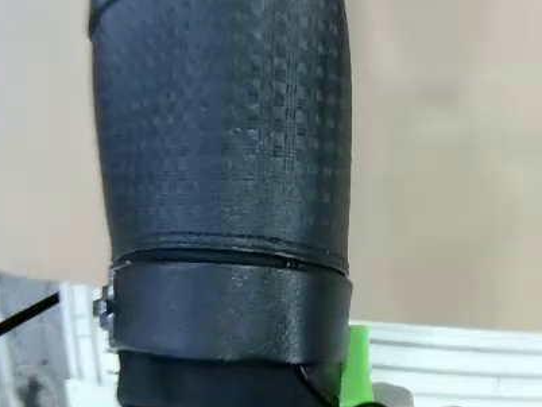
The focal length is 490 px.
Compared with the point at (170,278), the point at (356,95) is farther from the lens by twenty-three centimetres.
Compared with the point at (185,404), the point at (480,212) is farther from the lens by twenty-two centimetres.
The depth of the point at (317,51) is eleven centimetres.
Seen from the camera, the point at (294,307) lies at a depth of eleven centimetres.
